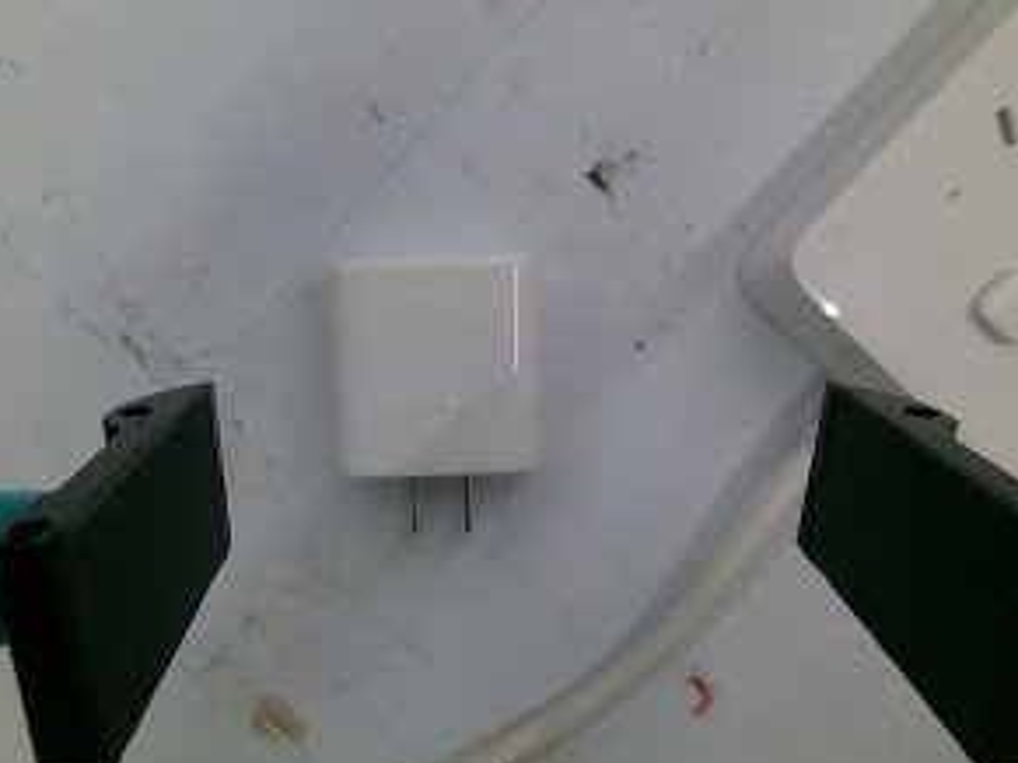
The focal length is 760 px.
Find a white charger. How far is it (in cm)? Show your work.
Pixel: (435, 316)
Edge pixels: (336, 399), (535, 391)
Apparent size = √((535 - 336)² + (399 - 391)²) = 199 px
Real size ≈ 4.5 cm
Distance = focal length · real size / apparent size = 760 · 4.5 / 199 = 17.2 cm
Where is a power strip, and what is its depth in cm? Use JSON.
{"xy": [970, 267], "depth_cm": 16.1}
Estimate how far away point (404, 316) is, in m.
0.171
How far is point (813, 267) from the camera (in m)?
0.161
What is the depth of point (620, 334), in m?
0.192
